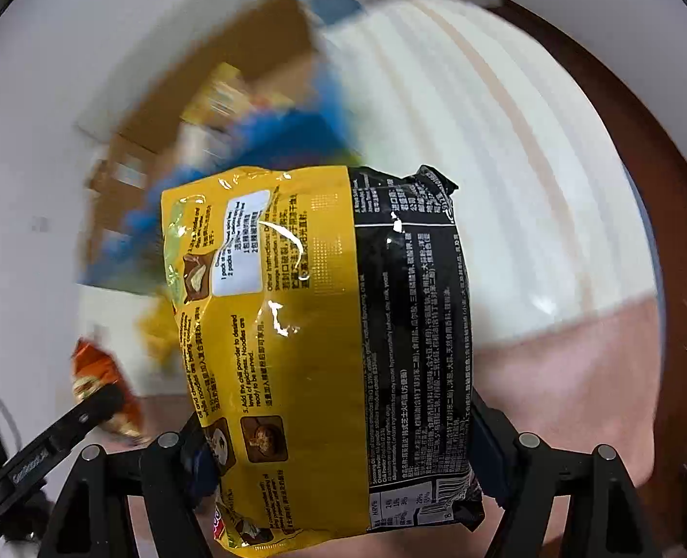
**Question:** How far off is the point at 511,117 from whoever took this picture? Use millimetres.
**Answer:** 191 mm

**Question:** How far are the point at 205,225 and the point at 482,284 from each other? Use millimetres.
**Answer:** 179 mm

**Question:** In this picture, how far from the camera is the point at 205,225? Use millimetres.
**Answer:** 86 mm

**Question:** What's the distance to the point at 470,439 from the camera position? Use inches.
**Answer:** 3.2 in

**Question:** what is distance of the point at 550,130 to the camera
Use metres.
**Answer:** 0.179 m

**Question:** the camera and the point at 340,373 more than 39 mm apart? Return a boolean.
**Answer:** True

